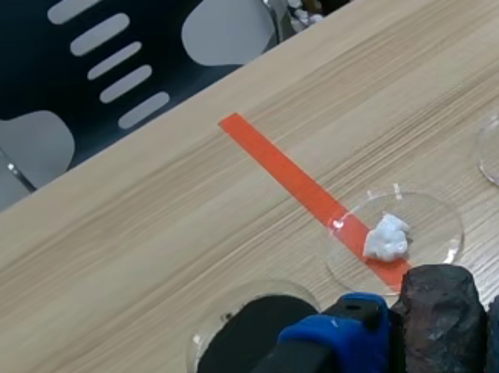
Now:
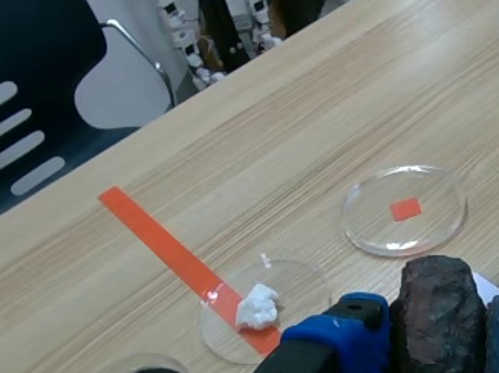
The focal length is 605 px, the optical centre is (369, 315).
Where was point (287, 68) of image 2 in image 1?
out of view
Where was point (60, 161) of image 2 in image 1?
[165, 96]
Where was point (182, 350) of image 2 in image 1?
[307, 278]
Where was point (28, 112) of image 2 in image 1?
[138, 45]
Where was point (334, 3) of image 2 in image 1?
out of view
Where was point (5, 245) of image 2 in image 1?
[128, 166]
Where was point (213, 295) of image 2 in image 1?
[338, 225]
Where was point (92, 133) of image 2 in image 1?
[196, 69]
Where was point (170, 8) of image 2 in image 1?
out of view
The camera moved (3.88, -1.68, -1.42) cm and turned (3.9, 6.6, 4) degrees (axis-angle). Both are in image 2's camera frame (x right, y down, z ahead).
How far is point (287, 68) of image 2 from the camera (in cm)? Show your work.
Match in image 1: out of view, so can't triangulate
Depth ~ 61.3 cm
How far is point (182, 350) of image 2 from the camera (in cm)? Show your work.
Match in image 1: (307, 278)
Lens distortion: small
Corrected for the turn = (307, 278) rotated by (-3.9, -6.6, -4) degrees = (235, 326)
Parallax in x = 235 - 182 = 53 px
Pixels from centre = 235 - 369 = -134 px
Depth = (focal length * move right - pixels from centre * move ahead) / parallax = (605 * 3.88 - (-134) * (-1.42)) / 53 = (2347.4 - 190.28) / 53 = 2157.12 / 53 = 40.7 cm
